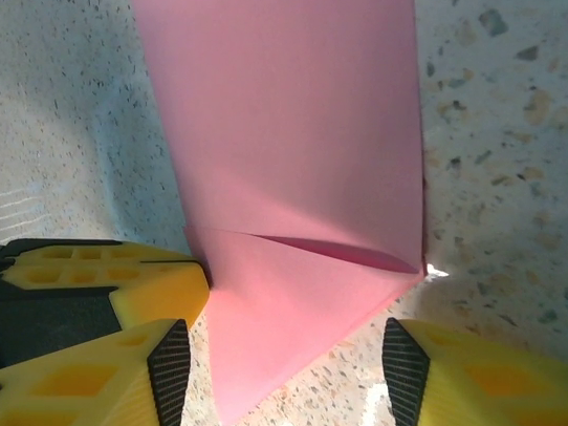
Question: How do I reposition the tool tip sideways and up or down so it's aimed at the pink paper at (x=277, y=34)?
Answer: About 0.2 cm to the left and 6.1 cm up.

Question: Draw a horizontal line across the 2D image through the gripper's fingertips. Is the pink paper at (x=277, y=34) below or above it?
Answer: The pink paper at (x=277, y=34) appears above the gripper's fingertips in the 2D image.

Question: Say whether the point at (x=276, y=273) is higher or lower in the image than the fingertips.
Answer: In the image, the point at (x=276, y=273) appears higher than the fingertips.

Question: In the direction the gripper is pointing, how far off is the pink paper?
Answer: Roughly 3.8 cm.

